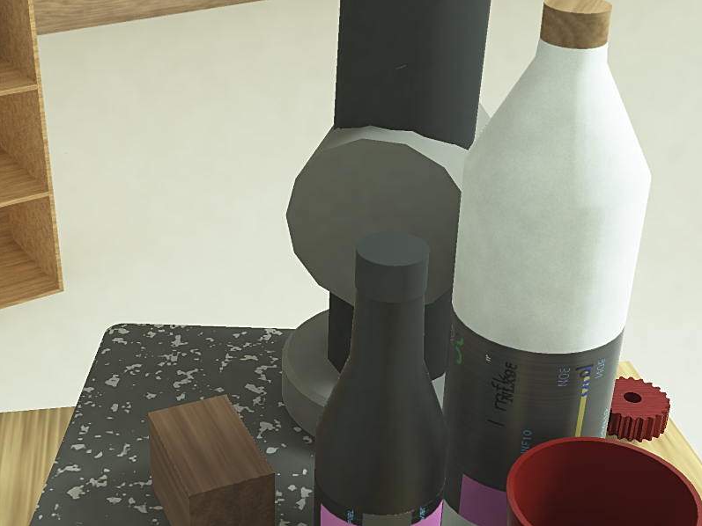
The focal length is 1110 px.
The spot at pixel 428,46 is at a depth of 59.6 centimetres.
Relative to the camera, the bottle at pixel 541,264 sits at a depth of 50.5 centimetres.
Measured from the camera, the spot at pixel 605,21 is 48.3 centimetres away.
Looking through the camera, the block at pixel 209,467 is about 60.1 centimetres away.
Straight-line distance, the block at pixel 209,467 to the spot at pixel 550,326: 20.6 centimetres.
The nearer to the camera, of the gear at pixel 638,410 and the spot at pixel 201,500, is the spot at pixel 201,500.
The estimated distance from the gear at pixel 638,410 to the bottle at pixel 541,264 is 25.8 centimetres.
